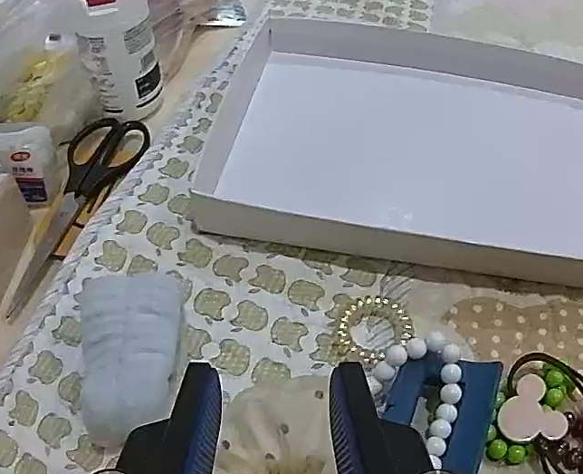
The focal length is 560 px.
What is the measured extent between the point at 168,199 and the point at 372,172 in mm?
131

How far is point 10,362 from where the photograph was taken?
269 millimetres

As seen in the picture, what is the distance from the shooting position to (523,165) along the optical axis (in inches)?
14.33

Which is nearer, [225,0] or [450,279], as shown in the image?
[450,279]

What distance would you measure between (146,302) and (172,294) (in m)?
0.01

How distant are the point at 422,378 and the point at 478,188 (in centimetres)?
15.7

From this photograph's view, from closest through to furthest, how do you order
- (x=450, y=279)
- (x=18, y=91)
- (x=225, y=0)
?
(x=450, y=279)
(x=18, y=91)
(x=225, y=0)

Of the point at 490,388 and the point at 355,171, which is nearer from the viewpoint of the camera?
the point at 490,388

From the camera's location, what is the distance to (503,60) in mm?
415

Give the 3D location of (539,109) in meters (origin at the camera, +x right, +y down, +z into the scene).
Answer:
(0.198, -0.102, 0.406)

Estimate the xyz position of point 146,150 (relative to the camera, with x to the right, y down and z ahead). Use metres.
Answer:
(-0.099, -0.059, 0.368)

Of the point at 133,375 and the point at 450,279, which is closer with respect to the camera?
the point at 133,375

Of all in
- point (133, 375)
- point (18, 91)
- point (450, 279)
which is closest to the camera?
point (133, 375)

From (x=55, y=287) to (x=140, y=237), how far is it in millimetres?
58

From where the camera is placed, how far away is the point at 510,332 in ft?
0.94

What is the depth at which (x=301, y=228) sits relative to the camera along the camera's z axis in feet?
0.99

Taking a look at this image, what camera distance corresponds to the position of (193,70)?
44.8cm

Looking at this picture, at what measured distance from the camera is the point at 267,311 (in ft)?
0.96

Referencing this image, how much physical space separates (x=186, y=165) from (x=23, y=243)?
0.12m

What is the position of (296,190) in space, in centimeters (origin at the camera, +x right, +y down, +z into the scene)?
(0.3, -2.9, 34.7)

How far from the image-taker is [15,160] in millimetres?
318

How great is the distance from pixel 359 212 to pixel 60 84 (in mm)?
226

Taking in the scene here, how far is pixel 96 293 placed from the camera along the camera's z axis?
253 mm
